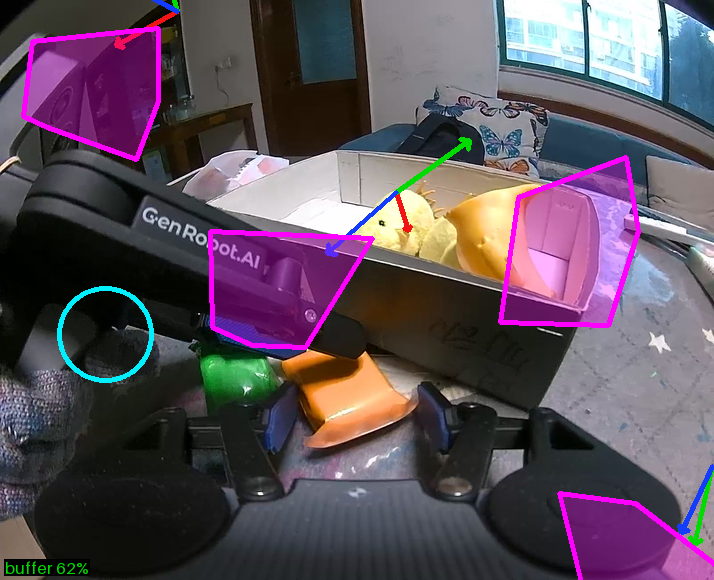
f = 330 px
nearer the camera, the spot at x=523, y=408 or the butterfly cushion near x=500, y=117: The spot at x=523, y=408
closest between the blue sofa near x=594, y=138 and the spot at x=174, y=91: The blue sofa near x=594, y=138
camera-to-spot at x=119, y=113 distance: 2.6 m
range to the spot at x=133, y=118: 2.8 m
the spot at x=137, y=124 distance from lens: 2.9 m
